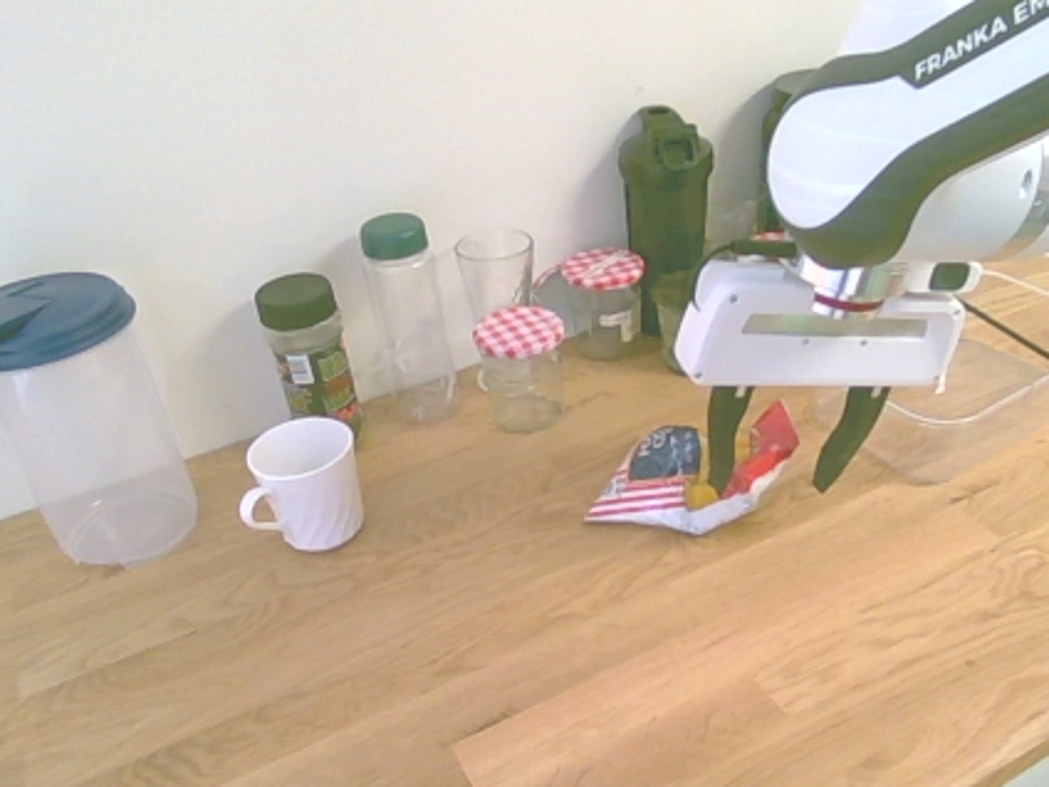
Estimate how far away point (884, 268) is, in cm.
59.8
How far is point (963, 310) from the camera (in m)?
0.657
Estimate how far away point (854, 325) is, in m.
0.653
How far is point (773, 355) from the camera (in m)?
0.646
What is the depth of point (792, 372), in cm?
65.8
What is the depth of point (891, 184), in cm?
43.7
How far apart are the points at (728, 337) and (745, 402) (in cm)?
6.1
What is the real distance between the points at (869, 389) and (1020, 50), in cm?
33.4
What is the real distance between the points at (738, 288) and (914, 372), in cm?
16.2
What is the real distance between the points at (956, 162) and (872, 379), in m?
0.276
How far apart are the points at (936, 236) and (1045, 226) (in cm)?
6.8
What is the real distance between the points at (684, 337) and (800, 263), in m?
0.087
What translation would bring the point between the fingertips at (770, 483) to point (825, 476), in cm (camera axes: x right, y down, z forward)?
4.2, -0.6, 0.3
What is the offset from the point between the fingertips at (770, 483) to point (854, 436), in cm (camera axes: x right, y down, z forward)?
5.8, -3.5, -2.2
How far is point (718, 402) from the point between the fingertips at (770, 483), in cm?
9.0
